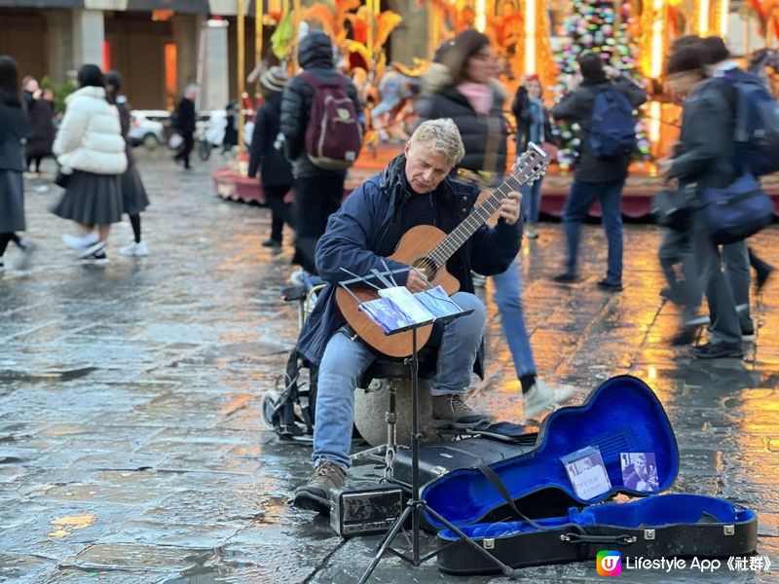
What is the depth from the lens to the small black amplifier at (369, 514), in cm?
426.2
